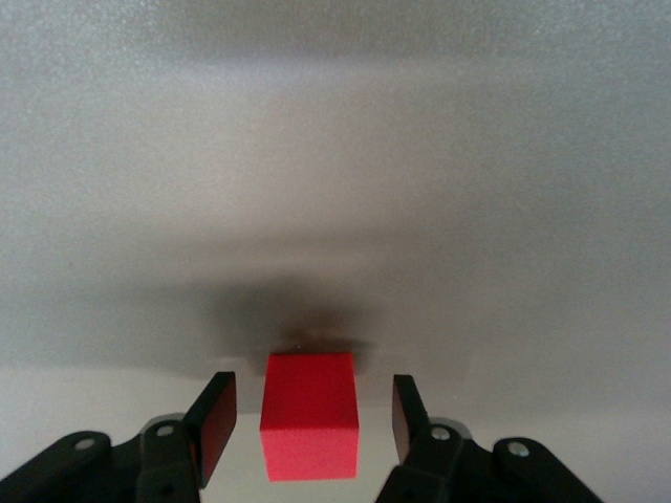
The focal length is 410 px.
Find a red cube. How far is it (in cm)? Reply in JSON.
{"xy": [310, 430], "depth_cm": 14.2}
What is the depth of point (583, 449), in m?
0.215
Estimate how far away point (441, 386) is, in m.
0.181
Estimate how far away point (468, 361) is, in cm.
17.2
